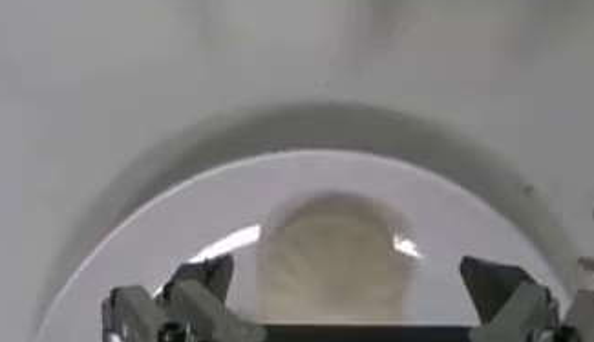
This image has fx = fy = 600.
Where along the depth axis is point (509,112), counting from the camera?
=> 0.342 m.
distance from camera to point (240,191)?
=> 0.321 m.
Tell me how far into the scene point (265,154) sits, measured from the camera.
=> 0.340 m.
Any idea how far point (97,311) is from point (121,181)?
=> 0.070 m.
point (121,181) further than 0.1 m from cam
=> Yes.
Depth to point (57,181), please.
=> 0.338 m.
